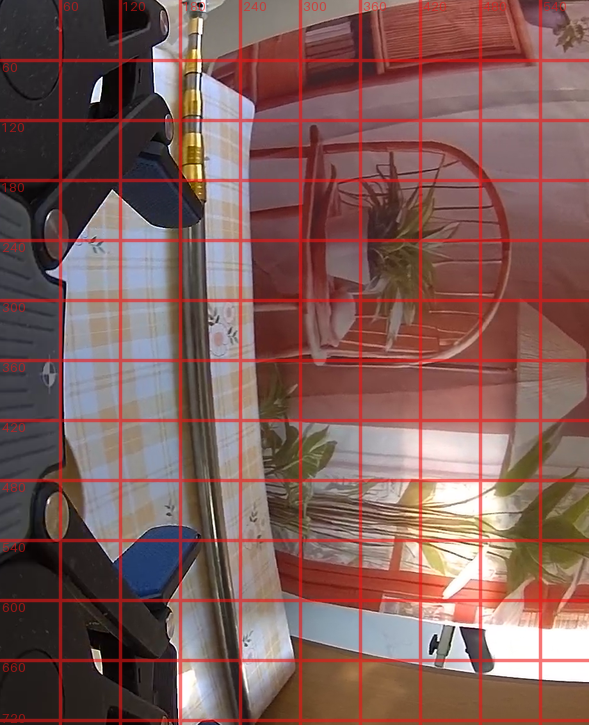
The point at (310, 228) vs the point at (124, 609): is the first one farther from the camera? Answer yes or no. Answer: yes
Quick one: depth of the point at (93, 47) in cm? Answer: about 6.1 centimeters
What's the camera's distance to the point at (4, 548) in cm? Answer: about 4.9 centimeters
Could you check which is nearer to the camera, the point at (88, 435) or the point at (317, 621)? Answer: the point at (88, 435)
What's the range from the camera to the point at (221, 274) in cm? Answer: about 56.0 centimeters
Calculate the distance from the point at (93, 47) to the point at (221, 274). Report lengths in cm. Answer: about 50.4 centimeters
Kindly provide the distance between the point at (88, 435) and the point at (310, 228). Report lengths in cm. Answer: about 62.7 centimeters
